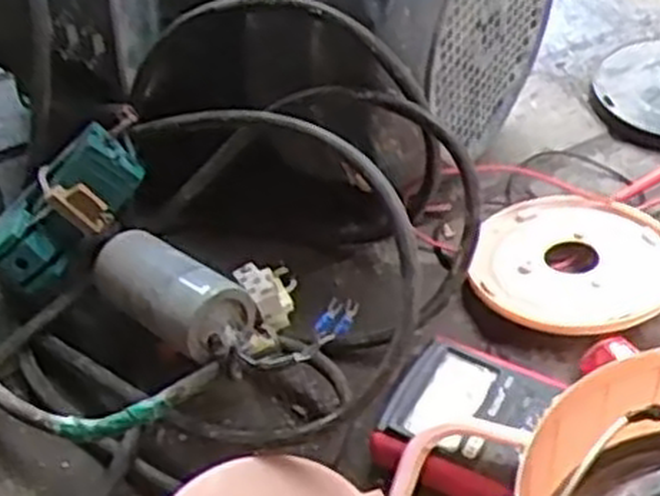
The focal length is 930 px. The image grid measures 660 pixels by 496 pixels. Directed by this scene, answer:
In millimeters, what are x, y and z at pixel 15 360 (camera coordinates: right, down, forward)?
(-205, 73, 609)

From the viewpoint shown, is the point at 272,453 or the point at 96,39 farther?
the point at 96,39

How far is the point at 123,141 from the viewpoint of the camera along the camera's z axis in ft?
2.073

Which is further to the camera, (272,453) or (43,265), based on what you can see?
(43,265)

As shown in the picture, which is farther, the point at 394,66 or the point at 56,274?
the point at 56,274

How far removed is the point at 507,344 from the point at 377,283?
0.109m

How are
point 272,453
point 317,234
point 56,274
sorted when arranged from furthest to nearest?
point 317,234, point 56,274, point 272,453

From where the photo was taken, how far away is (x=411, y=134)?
601 millimetres

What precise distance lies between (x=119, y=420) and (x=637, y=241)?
36.7cm

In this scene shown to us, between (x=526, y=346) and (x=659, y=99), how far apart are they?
29.5 centimetres

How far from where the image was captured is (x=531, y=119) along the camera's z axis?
78.0cm

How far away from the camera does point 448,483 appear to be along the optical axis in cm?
50.5

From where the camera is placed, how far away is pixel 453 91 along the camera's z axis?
621 millimetres

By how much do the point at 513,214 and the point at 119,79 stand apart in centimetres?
30.6

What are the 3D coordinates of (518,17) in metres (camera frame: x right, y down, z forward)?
(0.140, -0.170, 0.684)

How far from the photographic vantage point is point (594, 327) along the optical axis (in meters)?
0.575

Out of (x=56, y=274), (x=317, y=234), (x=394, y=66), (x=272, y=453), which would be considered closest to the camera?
(x=272, y=453)

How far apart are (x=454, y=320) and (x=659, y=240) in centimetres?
15.6

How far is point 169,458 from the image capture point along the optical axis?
56.4 cm

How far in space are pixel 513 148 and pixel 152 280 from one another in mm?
330

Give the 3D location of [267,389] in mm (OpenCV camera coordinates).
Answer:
(-40, 89, 586)

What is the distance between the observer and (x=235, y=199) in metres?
0.695

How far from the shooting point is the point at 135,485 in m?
0.544
